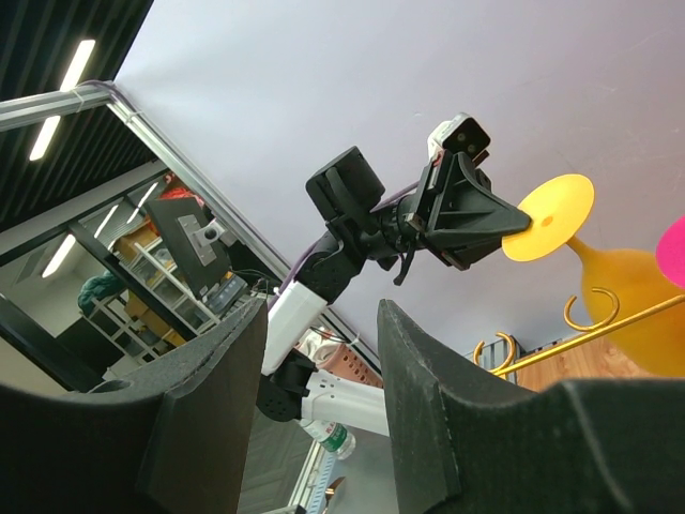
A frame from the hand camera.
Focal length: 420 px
Estimate how far from the lens the spot at (539, 304) is. A rough figure will do. Don't use digits.
Answer: Seven hundred ninety-six millimetres.
I need the actual distance from the spot at (438, 241) to the spot at (539, 304), not the on-screen one. A rough figure will do. Don't use digits.
Answer: Five hundred thirty-eight millimetres.
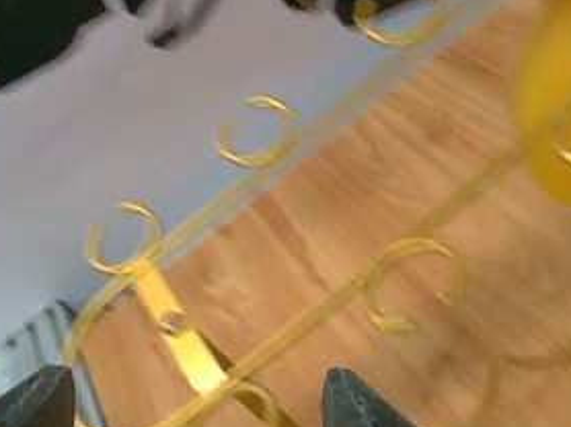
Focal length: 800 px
Estimate how far from the lens the spot at (37, 352) is. A rough figure will do. Don't use digits.
Answer: Eight hundred seventy-three millimetres.
I need the actual distance from the spot at (506, 296) to the spot at (329, 224), not the on-screen one. A rough figure will do. Don't use digits.
Answer: Two hundred four millimetres.
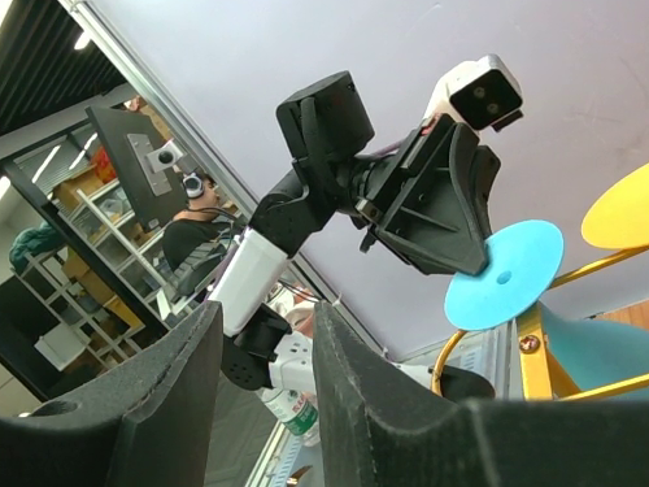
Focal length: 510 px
Estimate how far from the lens the spot at (70, 203) is. A rough figure will do. Don't use digits.
Answer: Four thousand six millimetres.
I need the actual distance from the spot at (30, 25) to the spot at (435, 340), not the on-screen one. A rough figure will do. Don't use digits.
Answer: Three thousand four hundred forty-one millimetres.
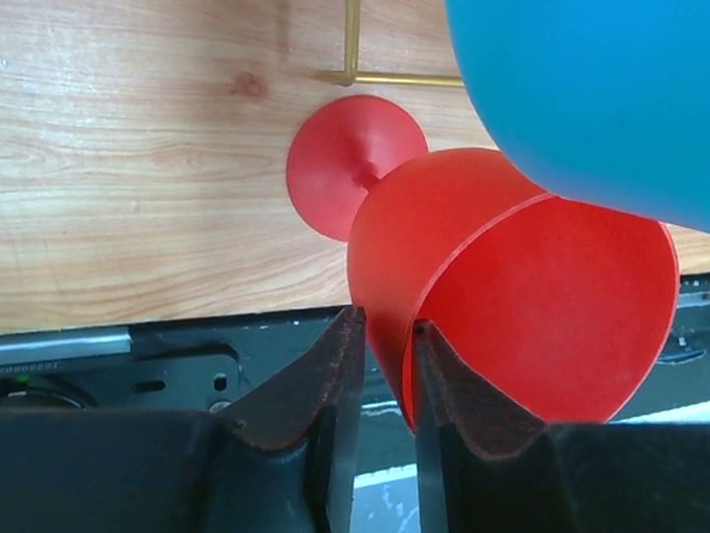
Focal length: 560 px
Estimate how far from the lens the spot at (109, 85) is. A rough figure will do. Don't use digits.
Answer: Two hundred thirty-five millimetres.
I need the actual distance from the spot at (71, 165) to the spot at (532, 193), not the on-screen one. A rough figure will do. Don't use digits.
Answer: Two hundred one millimetres.
